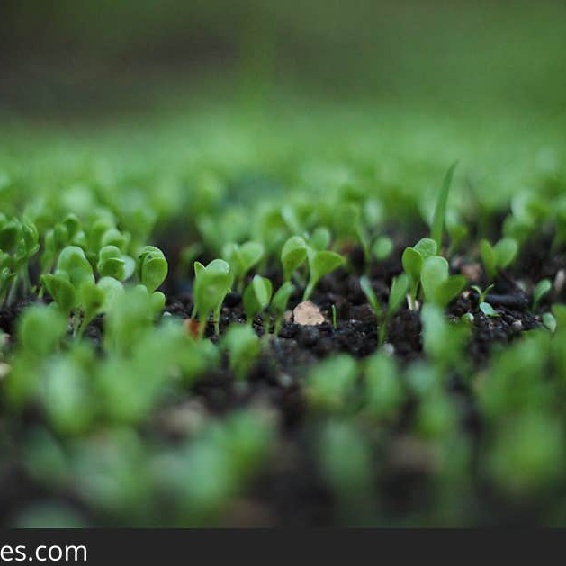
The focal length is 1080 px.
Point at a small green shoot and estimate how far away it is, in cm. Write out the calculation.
Position in the image: (442, 207)
Opposite edges: (437, 246), (453, 162)
Apparent size = √((453 − 437)² + (246 − 162)²) = 86 px
Real size ≈ 2.8 cm
Distance from the camera = focal length × real size / apparent size = 1080 × 2.8 / 86 = 35.2 cm
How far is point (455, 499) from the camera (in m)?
0.25
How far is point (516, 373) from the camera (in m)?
0.27
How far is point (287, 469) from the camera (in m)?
0.26
